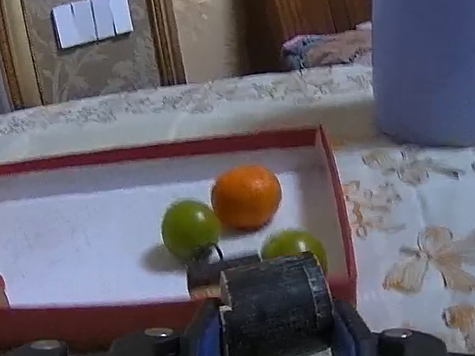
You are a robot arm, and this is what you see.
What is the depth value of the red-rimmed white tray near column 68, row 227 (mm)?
356

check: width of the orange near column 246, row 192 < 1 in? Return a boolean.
False

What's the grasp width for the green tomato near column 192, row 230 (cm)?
3.4

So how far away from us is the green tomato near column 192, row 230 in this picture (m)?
0.286

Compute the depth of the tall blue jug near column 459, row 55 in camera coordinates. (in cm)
38.7

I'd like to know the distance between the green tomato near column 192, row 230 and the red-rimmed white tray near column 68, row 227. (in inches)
5.0

